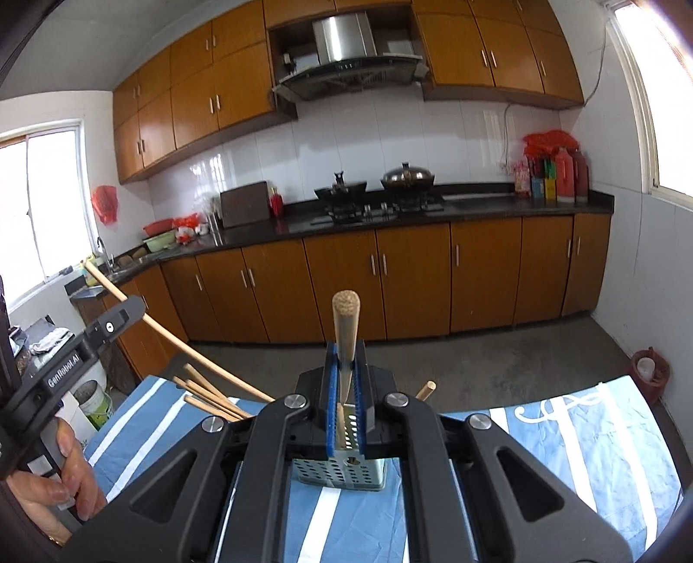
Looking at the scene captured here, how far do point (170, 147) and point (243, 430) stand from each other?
80.40 inches

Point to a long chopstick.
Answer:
(103,281)

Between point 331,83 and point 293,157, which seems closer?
point 331,83

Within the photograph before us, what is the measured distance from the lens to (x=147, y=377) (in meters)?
0.560

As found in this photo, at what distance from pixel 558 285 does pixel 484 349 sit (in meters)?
0.598

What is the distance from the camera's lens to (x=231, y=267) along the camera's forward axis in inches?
57.49

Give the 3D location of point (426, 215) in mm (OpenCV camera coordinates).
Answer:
(383, -313, 1216)

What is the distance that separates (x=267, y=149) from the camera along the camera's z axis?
169.9 centimetres

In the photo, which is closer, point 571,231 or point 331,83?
point 571,231

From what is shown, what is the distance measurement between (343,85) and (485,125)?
38.24 inches

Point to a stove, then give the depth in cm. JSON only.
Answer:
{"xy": [375, 210], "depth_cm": 139.4}

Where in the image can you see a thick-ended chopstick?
(345, 321)

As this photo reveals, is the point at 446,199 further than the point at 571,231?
Yes

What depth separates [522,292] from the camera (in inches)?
50.24

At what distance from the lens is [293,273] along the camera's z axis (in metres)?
1.422

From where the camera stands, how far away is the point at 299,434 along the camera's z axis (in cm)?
7.0

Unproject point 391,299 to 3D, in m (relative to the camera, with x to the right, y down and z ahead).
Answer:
(0.240, 0.094, 1.412)

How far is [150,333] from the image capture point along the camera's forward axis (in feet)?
4.613

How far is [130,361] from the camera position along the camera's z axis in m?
1.203

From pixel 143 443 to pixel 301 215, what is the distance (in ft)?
5.207

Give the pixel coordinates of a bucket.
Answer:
(93, 402)
